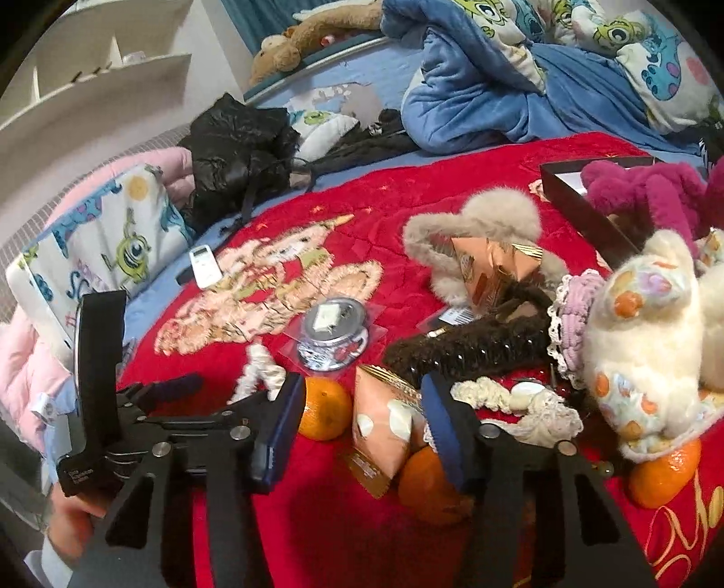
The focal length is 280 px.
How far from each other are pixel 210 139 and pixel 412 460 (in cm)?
110.4

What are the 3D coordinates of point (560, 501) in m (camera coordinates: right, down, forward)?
(0.051, 0.049, 0.043)

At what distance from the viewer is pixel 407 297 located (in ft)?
0.73

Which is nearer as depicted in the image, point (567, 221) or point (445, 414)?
point (445, 414)

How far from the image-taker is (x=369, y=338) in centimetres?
20.5

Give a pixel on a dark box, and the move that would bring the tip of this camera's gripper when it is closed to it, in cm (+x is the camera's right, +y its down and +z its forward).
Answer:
[581,202], offset (19.1, -12.8, 4.4)

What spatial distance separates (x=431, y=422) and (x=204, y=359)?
0.24 meters

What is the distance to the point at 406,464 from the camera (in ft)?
0.34

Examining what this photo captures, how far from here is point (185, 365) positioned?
25.4 centimetres

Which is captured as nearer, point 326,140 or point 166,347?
point 166,347

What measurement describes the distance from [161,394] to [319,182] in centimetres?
75.9

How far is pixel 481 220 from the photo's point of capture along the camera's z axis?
16.5cm

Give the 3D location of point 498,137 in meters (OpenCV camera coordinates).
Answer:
(0.337, -0.414, 0.528)

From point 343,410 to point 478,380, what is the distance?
0.247 feet

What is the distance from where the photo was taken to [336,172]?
0.83m

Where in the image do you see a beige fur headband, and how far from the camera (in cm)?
(471, 226), 16.7 cm

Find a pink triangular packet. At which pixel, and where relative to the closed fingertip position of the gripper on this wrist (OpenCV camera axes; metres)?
(385, 425), offset (0.009, 0.014, -0.018)

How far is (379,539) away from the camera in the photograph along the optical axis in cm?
9.3

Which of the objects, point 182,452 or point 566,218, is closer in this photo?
point 182,452

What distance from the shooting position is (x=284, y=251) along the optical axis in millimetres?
395

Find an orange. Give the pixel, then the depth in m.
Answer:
(321,410), 0.144 m
